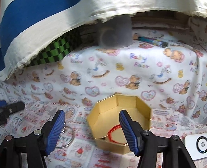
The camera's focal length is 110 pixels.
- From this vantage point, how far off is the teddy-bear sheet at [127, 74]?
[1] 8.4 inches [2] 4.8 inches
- 1
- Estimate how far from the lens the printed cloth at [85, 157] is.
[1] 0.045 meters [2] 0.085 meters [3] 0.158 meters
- 3
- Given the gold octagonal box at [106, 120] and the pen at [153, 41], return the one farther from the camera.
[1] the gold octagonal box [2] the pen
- 1
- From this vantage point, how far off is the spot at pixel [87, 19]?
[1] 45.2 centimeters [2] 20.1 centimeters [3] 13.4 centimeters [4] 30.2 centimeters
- 3
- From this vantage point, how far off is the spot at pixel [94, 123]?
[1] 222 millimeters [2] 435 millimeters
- 1
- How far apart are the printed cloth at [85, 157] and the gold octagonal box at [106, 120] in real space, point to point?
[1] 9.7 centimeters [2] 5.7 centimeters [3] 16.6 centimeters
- 1
